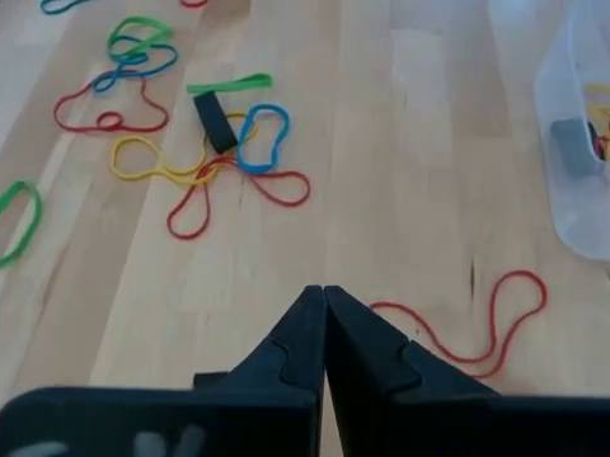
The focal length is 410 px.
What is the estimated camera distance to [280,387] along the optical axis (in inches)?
2.25

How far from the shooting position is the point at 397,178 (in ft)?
1.038

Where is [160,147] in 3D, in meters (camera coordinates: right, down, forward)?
(-0.118, -0.066, 0.328)

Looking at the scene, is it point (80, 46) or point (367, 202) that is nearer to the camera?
point (367, 202)

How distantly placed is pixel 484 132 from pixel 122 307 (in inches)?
11.91

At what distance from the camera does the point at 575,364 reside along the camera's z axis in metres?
0.253

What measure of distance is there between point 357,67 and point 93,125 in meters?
0.237

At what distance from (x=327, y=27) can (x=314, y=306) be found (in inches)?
14.81

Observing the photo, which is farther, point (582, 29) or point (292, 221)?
point (582, 29)

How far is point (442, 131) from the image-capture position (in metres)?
0.339

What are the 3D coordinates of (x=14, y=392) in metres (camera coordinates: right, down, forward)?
(-0.178, 0.101, 0.236)

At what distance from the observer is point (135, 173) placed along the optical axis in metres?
0.315

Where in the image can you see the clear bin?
[605, 191]

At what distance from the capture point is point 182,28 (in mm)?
400

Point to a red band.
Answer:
(492,330)

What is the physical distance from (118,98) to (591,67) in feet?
1.358

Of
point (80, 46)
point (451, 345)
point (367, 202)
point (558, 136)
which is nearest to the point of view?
point (451, 345)

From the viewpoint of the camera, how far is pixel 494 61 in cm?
37.9

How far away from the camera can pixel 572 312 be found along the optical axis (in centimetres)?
26.9
